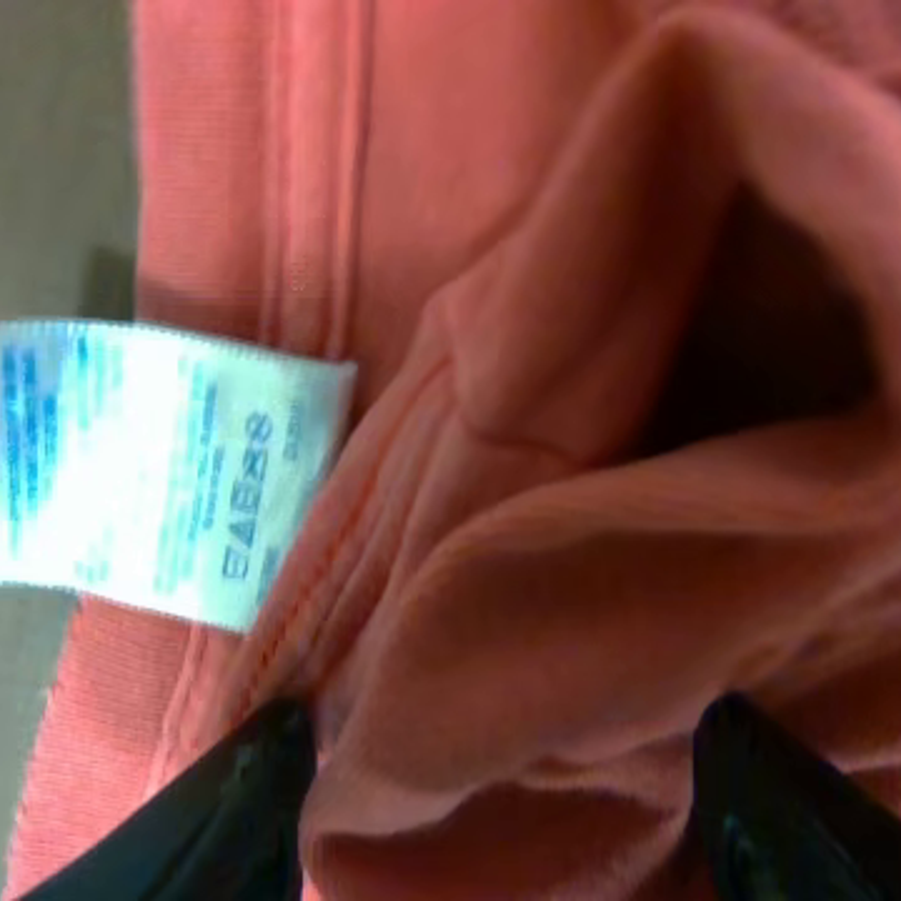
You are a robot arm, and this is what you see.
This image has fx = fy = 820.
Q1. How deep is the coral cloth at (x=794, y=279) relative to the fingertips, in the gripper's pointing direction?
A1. 15 mm

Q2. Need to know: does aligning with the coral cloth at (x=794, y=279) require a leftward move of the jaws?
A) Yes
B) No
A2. B) No

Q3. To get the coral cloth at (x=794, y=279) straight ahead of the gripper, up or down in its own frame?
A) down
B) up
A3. B) up

